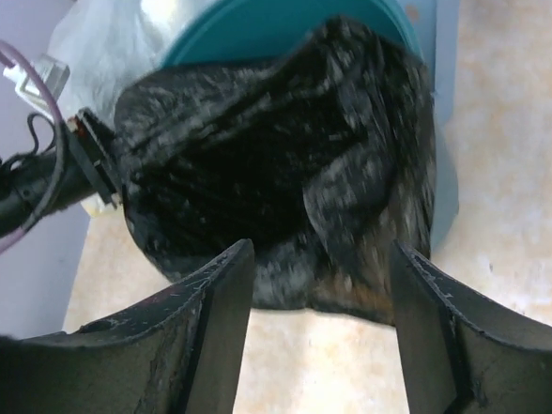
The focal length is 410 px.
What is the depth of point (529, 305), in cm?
41.8
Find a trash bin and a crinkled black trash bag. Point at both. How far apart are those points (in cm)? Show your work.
Trash bin: pixel (260, 19), depth ≈ 34.2 cm
Crinkled black trash bag: pixel (274, 151), depth ≈ 31.2 cm
Gap in the image plane ≈ 11.6 cm
Depth gap = 34.2 - 31.2 = 3.0 cm
Distance = sqrt(gap in the image plane^2 + depth gap^2) = sqrt(11.6^2 + 3.0^2) = 12.0 cm
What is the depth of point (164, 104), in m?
0.322
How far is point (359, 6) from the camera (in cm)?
28.4
